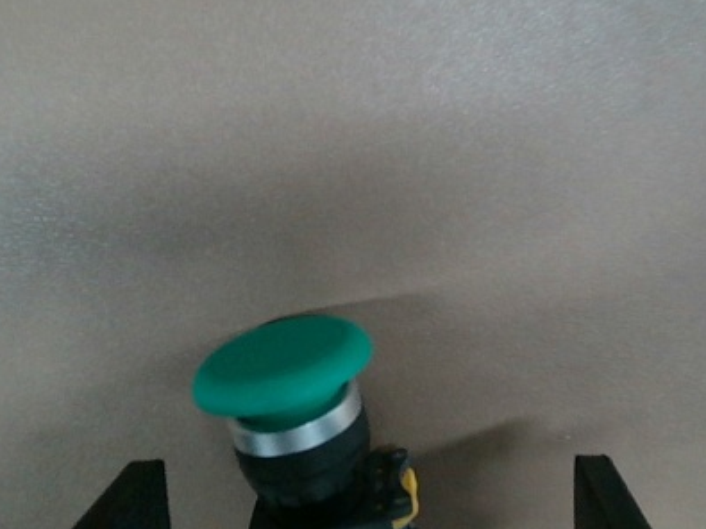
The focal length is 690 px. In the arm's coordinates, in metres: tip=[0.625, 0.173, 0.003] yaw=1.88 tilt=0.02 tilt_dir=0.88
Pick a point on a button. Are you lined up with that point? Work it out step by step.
Button: pixel (281, 370)
Going straight down, the gripper lands at: (371, 469)
Offset right in the picture ~ -0.016 m
Offset up in the picture ~ 0.031 m
Picture right, in the arm's axes = (cos(yaw), sin(yaw)) = (cos(1.88), sin(1.88)) = (-0.304, 0.953)
Picture up, in the arm's axes = (-sin(yaw), cos(yaw)) = (-0.953, -0.304)
Move = offset right * picture right + offset up * picture up = -0.016 * (-0.304, 0.953) + 0.031 * (-0.953, -0.304) = (-0.025, -0.025) m
New position = tip + move = (0.625, 0.173) + (-0.025, -0.025) = (0.600, 0.148) m
Distance to move = sqrt((-0.025)**2 + (-0.025)**2) = 0.035 m
Lined up (within 0.02 m)? 0.035 >= 0.02, so no
